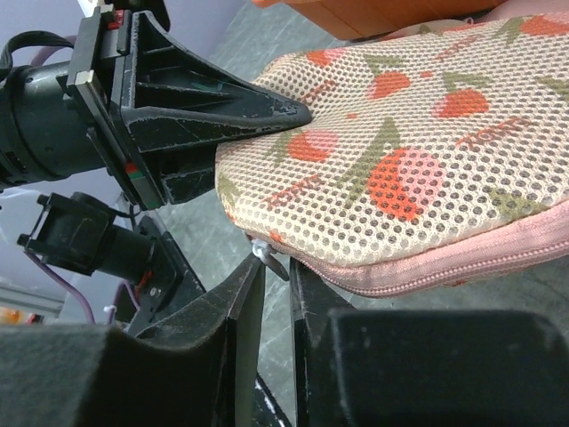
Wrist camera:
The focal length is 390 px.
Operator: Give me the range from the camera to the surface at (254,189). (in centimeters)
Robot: 14 centimeters
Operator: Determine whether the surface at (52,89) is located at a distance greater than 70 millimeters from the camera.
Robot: Yes
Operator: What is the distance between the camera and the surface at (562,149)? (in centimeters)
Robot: 10 centimeters
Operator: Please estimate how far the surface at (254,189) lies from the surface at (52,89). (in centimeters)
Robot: 12 centimeters
